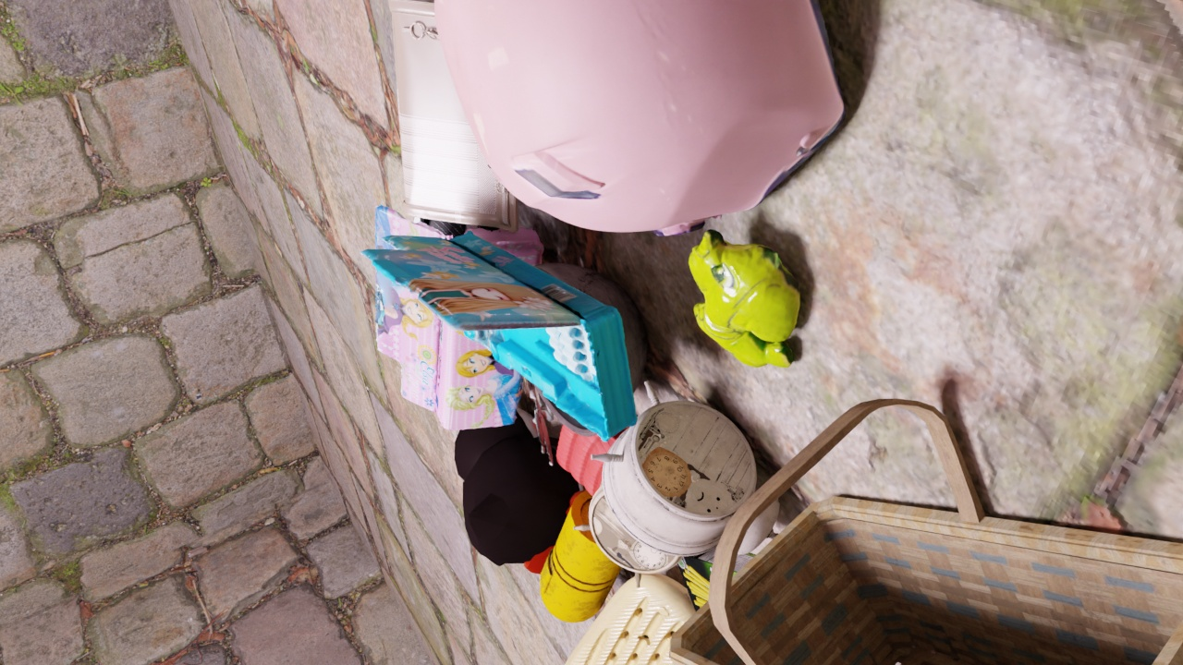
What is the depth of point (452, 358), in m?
0.773
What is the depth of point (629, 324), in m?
0.650
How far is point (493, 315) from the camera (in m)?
0.567
